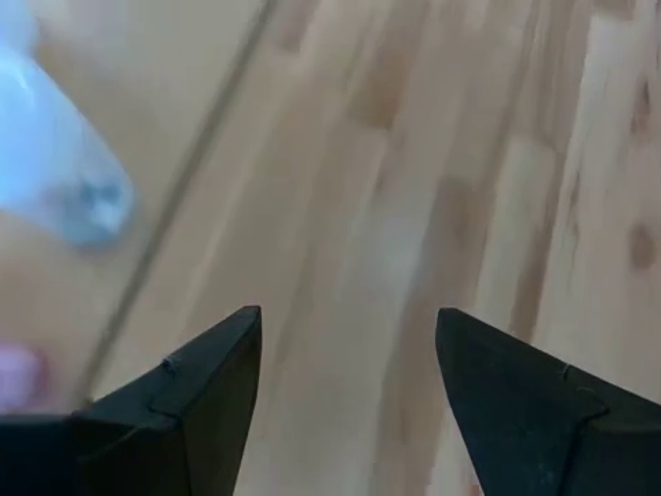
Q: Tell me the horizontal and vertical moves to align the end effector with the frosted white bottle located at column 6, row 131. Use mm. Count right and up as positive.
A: -78, 47
